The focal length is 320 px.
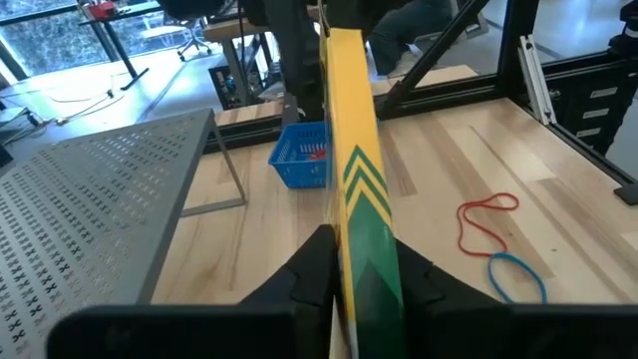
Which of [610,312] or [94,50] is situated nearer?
[610,312]

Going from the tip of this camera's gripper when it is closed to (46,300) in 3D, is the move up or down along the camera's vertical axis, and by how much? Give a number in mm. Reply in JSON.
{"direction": "down", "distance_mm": 55}

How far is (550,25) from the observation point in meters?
2.95

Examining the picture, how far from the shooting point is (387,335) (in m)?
0.06

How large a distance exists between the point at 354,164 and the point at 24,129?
4437 millimetres

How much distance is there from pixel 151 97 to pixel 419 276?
394.4 centimetres

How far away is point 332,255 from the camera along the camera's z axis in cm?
8.1

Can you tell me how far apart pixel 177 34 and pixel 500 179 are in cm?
431.9

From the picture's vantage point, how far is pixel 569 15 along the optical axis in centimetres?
302.8

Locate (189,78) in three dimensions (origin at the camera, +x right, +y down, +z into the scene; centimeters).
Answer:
(-149.8, -119.1, 367.2)

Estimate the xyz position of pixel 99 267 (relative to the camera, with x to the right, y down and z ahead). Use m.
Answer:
(-0.149, 0.057, 0.215)

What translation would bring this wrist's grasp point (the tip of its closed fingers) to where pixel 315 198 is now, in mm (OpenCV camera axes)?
(-18, 5, 359)

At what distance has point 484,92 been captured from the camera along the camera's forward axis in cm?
59.5

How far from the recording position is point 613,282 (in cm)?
29.7

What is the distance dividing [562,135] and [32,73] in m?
5.33

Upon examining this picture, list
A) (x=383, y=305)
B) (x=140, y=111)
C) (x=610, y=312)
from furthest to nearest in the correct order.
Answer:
(x=140, y=111)
(x=383, y=305)
(x=610, y=312)

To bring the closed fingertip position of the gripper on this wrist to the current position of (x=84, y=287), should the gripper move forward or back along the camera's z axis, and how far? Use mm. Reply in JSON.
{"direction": "forward", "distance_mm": 93}

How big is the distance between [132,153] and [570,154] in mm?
558

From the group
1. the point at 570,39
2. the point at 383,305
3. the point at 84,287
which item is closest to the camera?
the point at 383,305

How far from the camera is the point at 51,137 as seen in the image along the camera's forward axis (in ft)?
10.00

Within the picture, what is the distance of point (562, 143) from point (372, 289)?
539 millimetres

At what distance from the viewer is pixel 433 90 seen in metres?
0.63

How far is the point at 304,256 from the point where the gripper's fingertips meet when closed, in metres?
0.03

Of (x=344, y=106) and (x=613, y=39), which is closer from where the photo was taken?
(x=344, y=106)

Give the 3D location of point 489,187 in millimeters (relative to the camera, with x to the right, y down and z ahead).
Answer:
(222, 7, 423)

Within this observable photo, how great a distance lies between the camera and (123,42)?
12.496 ft
